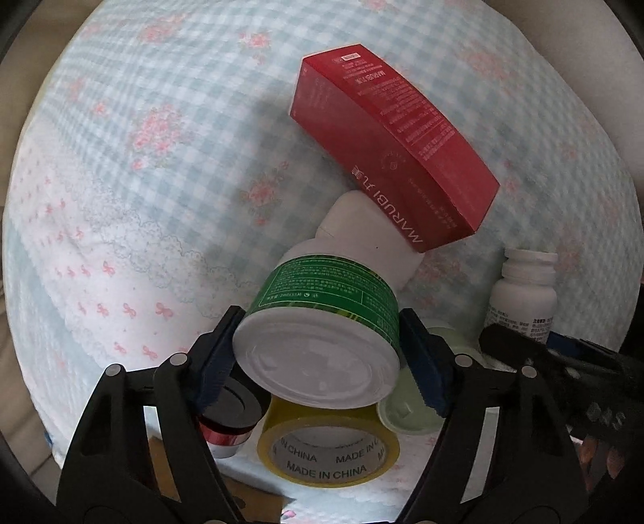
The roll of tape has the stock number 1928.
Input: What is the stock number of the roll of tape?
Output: Stock number 1928.
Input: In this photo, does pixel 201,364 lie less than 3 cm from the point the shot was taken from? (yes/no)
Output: No
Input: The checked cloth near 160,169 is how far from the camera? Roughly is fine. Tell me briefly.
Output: In this image, the depth of the checked cloth near 160,169 is roughly 13 cm.
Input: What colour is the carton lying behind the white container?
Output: The carton is red.
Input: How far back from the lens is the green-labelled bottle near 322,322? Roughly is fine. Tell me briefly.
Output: Measured from the camera, the green-labelled bottle near 322,322 is 8 cm away.
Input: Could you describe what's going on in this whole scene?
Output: A black gripper is positioned around a white container on a surface covered with patterned fabric. Nearby are a carton, a roll of tape, a smaller white bottle and a few other containers. The view looks down on the items from above.
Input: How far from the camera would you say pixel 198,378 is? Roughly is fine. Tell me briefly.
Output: From the lens, pixel 198,378 is about 7 cm away.
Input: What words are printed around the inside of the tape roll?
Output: The words "MADE IN CHINA" are printed repeatedly inside the roll.
